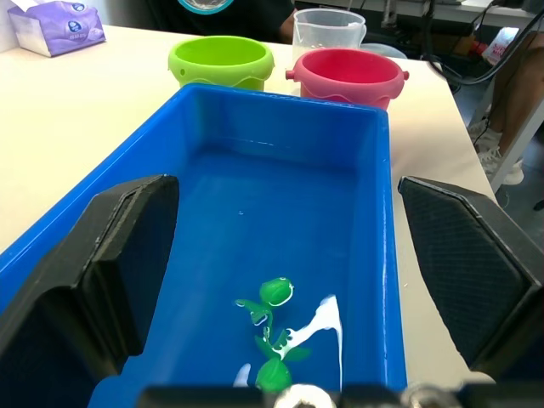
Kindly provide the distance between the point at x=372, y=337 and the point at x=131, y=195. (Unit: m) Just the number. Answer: 0.131
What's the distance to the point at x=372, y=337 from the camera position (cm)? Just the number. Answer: 15.6
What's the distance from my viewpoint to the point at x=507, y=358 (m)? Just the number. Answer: 0.062
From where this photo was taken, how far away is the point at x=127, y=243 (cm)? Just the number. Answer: 6.1
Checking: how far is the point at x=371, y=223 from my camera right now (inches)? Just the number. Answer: 8.4
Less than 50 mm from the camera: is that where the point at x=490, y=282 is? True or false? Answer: False.
